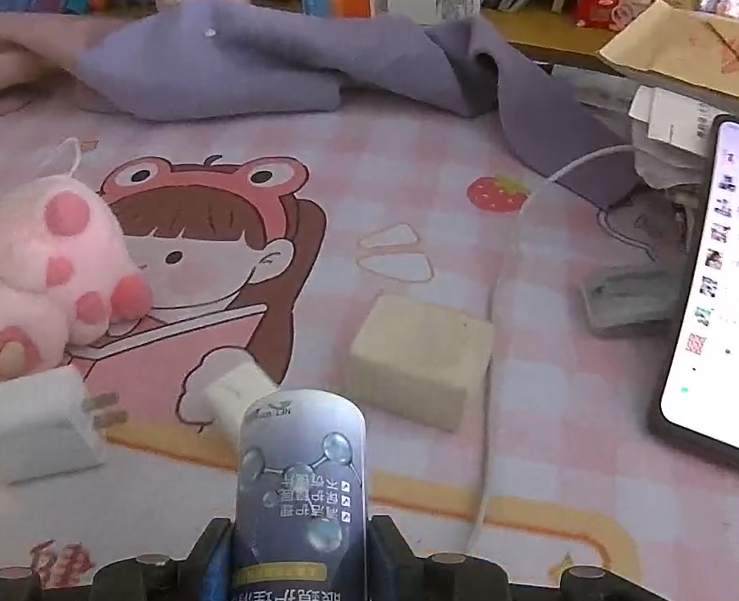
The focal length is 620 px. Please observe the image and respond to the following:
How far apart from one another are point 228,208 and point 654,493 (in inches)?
10.77

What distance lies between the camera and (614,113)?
16.03 inches

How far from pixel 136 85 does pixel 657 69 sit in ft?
1.128

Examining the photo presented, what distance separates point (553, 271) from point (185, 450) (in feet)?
0.659

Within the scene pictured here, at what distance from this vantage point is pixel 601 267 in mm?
321

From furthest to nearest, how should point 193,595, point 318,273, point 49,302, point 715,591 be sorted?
point 318,273 → point 49,302 → point 715,591 → point 193,595

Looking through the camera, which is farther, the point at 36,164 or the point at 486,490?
the point at 36,164

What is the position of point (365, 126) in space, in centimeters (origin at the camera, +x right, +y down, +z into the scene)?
(-0.1, -12.0, 42.8)

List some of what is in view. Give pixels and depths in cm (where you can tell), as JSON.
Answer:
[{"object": "white charger", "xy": [30, 424], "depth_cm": 21.1}, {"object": "white cable", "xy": [496, 343]}, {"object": "beige block", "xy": [420, 360], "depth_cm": 24.4}]

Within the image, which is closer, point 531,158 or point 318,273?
point 318,273

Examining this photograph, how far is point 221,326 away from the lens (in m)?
0.296

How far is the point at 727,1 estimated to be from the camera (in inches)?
15.03

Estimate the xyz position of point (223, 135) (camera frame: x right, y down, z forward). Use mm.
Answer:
(-100, -118, 429)

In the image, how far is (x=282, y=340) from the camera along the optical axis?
289 mm

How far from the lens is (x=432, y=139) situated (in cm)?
41.4

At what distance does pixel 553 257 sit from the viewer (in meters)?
0.327

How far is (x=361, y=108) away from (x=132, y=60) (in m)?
0.170

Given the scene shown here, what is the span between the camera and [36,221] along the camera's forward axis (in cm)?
24.8
